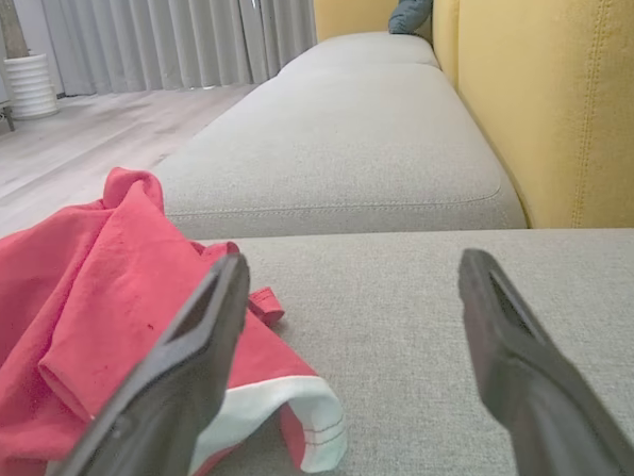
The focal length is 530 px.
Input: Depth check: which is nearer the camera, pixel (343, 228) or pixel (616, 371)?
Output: pixel (616, 371)
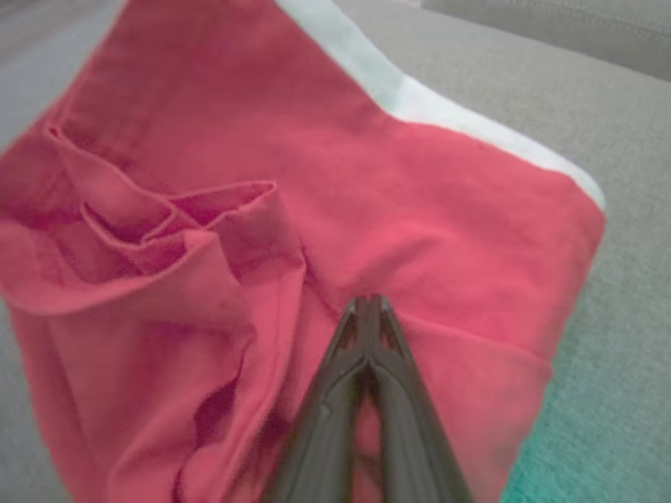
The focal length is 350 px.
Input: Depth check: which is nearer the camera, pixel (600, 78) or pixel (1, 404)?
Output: pixel (1, 404)
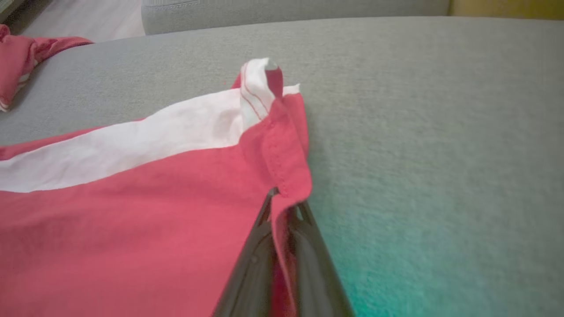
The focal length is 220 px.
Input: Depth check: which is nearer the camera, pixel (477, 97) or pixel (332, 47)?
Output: pixel (477, 97)
